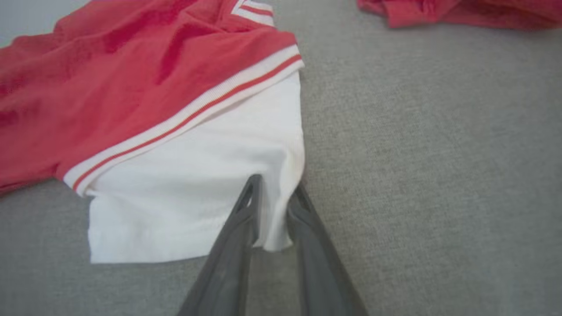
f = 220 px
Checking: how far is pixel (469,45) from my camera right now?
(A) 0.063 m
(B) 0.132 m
B
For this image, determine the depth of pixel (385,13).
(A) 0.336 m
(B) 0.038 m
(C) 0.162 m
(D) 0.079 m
C
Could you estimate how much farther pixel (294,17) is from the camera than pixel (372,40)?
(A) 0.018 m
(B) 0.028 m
B
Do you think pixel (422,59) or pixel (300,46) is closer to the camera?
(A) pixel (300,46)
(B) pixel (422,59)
B
